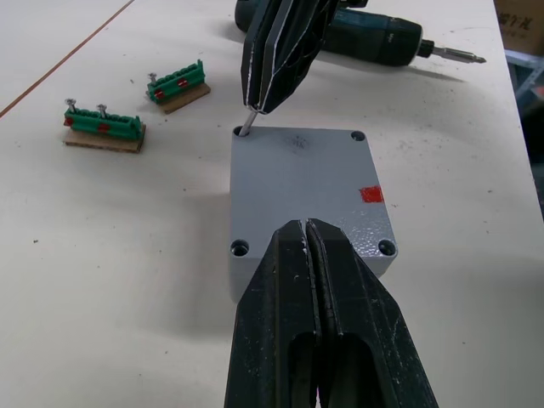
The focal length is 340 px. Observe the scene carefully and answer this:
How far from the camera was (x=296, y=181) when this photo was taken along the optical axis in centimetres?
15.6

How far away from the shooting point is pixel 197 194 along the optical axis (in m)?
0.22

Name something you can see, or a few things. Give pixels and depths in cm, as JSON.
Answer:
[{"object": "lid", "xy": [306, 182], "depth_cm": 15.7}]

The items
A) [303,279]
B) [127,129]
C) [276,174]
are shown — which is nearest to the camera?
[303,279]

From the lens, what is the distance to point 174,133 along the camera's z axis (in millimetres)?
247

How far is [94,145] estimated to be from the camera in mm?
227

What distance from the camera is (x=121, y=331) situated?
6.58 inches

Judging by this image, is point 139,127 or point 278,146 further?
point 139,127

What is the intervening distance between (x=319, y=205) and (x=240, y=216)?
0.04 m

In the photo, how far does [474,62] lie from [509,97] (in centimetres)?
4.6

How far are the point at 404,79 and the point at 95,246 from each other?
0.969 ft

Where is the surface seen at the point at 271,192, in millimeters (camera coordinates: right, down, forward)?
(-1, -5, 149)

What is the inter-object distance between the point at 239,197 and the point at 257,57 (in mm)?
64

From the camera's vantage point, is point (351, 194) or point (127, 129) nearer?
point (351, 194)

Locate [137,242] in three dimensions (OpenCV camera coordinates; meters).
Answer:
(-0.079, 0.023, 0.194)

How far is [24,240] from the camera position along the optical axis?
0.19 metres

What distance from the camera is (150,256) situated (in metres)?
0.19

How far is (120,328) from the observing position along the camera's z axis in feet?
0.55
